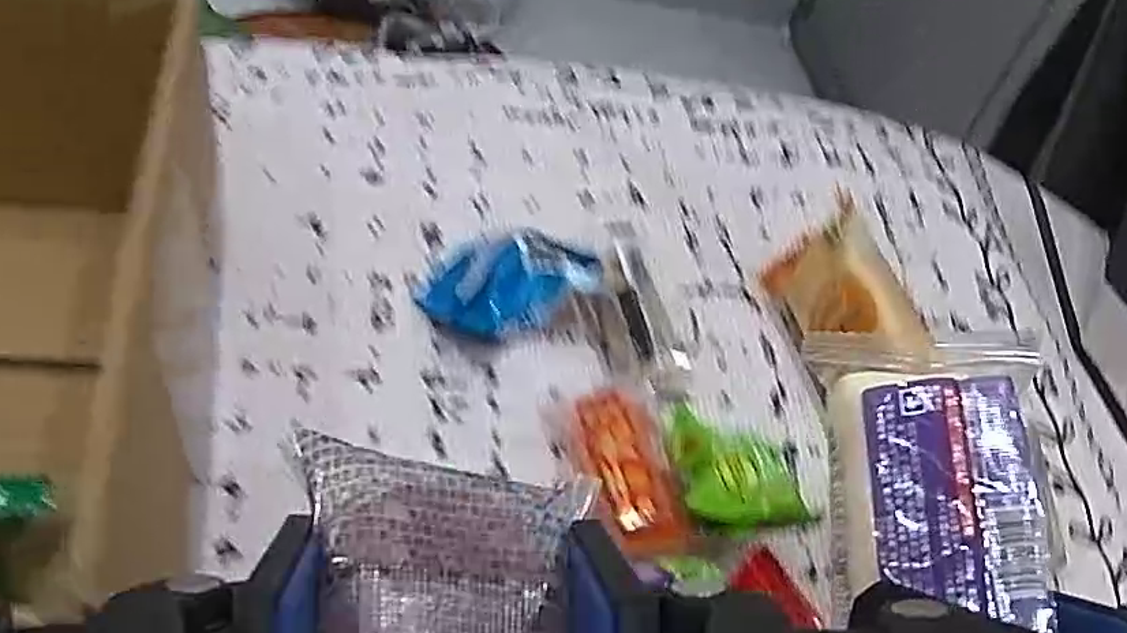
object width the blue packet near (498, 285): 0.032 metres
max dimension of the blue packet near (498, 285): 0.061 metres
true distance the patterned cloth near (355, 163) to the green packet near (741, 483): 0.185 metres
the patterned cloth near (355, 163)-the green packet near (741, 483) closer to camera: the green packet
